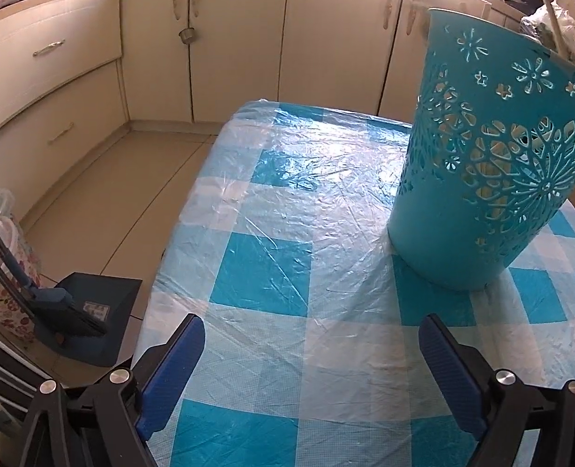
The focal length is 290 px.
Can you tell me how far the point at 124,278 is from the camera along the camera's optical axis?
2.126ft

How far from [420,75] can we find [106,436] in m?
1.055

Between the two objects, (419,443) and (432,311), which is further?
(432,311)

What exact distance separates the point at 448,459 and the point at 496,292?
0.415ft

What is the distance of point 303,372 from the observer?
0.128 meters

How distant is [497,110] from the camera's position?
8.7 centimetres

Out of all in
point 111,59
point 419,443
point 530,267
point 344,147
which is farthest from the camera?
point 111,59

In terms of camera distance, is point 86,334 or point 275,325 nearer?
point 275,325

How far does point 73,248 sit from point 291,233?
2.739ft

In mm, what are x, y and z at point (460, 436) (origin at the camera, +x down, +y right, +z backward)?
(104, 86, -98)

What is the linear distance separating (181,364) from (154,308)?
67mm

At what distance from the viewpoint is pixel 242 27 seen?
0.799 meters

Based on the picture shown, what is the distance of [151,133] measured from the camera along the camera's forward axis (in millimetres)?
1179

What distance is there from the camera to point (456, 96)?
102 millimetres

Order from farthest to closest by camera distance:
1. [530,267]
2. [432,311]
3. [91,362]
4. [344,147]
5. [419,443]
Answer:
[91,362] > [344,147] > [530,267] > [432,311] > [419,443]

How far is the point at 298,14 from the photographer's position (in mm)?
736

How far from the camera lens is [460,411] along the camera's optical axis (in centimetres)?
6.5

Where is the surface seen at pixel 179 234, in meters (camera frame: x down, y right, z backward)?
(0.001, -0.074, -0.185)

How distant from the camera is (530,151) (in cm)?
8.5

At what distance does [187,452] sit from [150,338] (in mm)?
63

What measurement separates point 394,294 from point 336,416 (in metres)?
0.083

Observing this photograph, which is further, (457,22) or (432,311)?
(432,311)

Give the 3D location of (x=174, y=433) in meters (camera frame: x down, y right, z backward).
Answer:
(0.090, -0.053, -0.099)
